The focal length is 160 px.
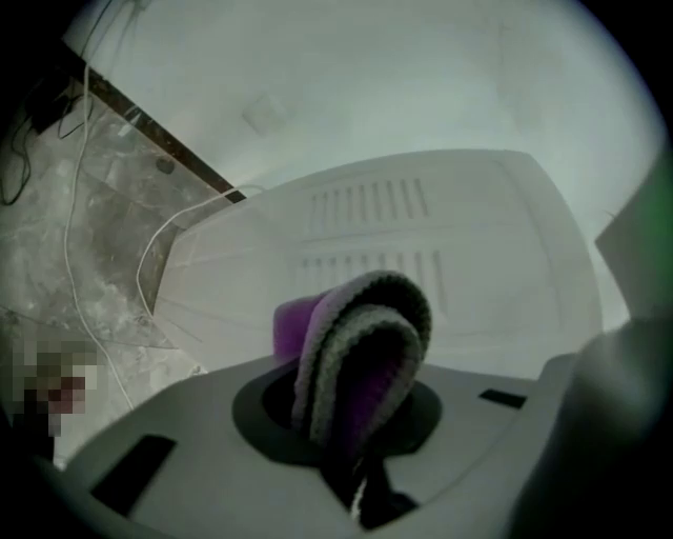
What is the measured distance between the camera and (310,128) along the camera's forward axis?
319 mm

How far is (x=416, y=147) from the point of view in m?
0.33

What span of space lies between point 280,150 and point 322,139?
0.13 m

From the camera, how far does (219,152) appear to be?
0.36 metres

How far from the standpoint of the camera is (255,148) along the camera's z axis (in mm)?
370

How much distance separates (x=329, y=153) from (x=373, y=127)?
5.47 inches

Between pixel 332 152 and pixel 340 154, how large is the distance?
0.02 metres

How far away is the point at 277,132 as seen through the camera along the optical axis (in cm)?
32.5

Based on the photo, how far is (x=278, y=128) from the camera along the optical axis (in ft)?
1.04

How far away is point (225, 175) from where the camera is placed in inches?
18.00

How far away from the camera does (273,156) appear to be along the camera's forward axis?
400 mm

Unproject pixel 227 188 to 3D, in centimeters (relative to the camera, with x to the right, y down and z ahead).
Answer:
(-43.4, -32.6, 52.8)

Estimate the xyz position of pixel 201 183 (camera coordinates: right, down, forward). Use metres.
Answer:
(-0.517, -0.332, 0.460)

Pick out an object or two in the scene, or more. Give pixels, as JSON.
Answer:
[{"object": "vented panel", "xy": [401, 237]}, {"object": "cloth", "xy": [359, 353]}]

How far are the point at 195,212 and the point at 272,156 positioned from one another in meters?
0.36
